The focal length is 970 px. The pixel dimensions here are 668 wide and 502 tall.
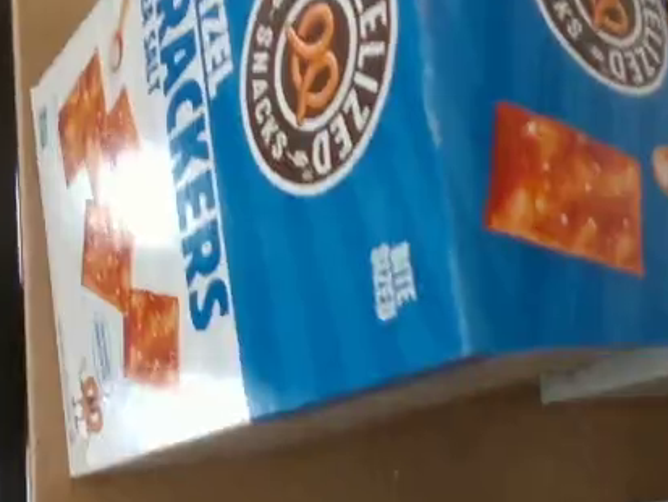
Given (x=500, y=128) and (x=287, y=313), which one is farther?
(x=287, y=313)

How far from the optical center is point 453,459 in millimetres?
417

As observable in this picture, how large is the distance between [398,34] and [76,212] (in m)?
0.166

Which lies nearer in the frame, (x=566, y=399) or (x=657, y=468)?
(x=566, y=399)

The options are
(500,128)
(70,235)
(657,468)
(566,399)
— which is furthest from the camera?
(657,468)

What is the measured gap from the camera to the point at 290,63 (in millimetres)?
211

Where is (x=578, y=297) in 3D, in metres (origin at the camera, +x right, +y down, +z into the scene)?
(0.042, 0.008, 0.168)

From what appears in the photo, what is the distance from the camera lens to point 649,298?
17.6 cm

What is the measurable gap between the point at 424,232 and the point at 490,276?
1.5 cm

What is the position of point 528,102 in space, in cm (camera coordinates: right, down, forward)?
(3.5, -2.6, 17.5)

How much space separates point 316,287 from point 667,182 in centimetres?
7.2

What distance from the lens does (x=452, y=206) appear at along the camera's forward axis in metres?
0.165

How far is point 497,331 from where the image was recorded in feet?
0.526

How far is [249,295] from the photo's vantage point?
0.725 feet

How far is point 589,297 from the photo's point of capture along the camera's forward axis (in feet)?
0.554

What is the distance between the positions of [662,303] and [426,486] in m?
0.244

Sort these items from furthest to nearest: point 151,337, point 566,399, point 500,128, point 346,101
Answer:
point 566,399 → point 151,337 → point 346,101 → point 500,128

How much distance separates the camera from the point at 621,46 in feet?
0.633

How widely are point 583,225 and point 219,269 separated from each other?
0.094 meters

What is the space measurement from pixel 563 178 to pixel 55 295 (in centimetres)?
21.4

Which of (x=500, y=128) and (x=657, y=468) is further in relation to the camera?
(x=657, y=468)

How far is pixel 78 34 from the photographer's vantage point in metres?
0.320

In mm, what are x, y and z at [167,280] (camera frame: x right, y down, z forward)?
(-44, 8, 258)
